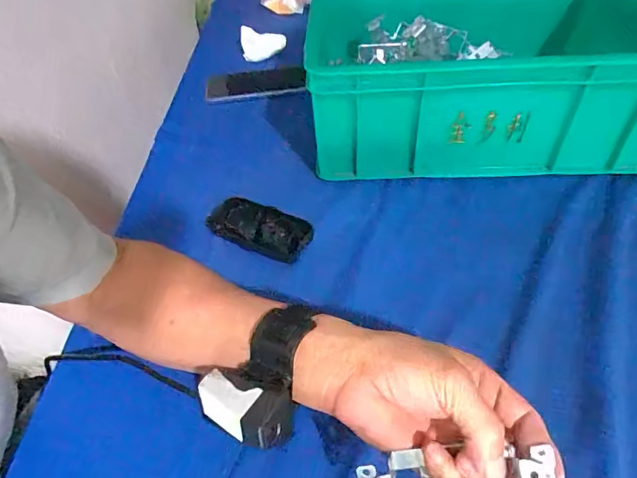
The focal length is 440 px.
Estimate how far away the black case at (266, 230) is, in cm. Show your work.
Edge pixels: (212, 209), (308, 244)
Actual size: about 11.1 cm
Apparent size = sqrt((308 - 212)^2 + (244 - 209)^2) = 102 px
Depth = focal length * actual size / apparent size = 440 * 11.1 / 102 = 47.9 cm
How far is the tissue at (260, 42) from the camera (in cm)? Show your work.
Edge pixels: (240, 41), (286, 41)
Actual size: about 8.3 cm
Apparent size = 286 - 240 = 46 px
Depth = focal length * actual size / apparent size = 440 * 8.3 / 46 = 79.4 cm
